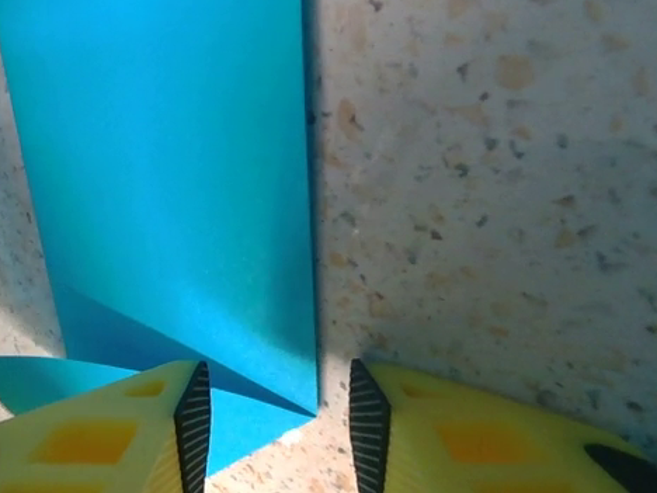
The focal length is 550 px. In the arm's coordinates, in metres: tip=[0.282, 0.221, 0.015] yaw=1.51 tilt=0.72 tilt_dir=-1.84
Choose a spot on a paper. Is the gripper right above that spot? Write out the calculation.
Paper: at (148, 3)
Where the gripper would land: (310, 365)
Offset right in the image ~ -0.037 m
Offset up in the image ~ 0.062 m
Image right, in the arm's axes = (cos(yaw), sin(yaw)) = (cos(1.51), sin(1.51)) = (0.061, 0.998)
Image up, in the arm's axes = (-sin(yaw), cos(yaw)) = (-0.998, 0.061)
Move = offset right * image right + offset up * image up = -0.037 * (0.061, 0.998) + 0.062 * (-0.998, 0.061) = (-0.064, -0.033) m
Goal = tip + move = (0.282, 0.221) + (-0.064, -0.033) = (0.218, 0.188) m
Length of the move = sqrt((-0.064)**2 + (-0.033)**2) = 0.072 m
Lined up (within 0.02 m)? 0.072 >= 0.02, so no
